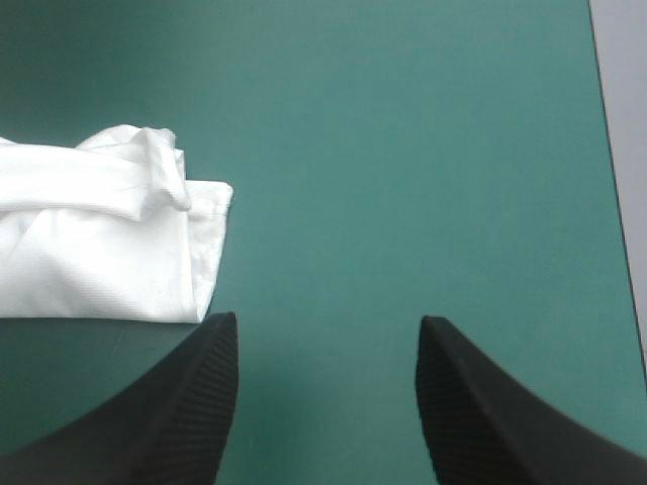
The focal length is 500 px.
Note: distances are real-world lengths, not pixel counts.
point (x=580, y=319) / point (x=608, y=101) distance: 0.20 m
camera range to point (x=43, y=177): 0.32 m
point (x=447, y=33) depth beyond point (x=285, y=211): 0.07 m
est. distance point (x=447, y=33) to point (x=43, y=177): 0.34 m
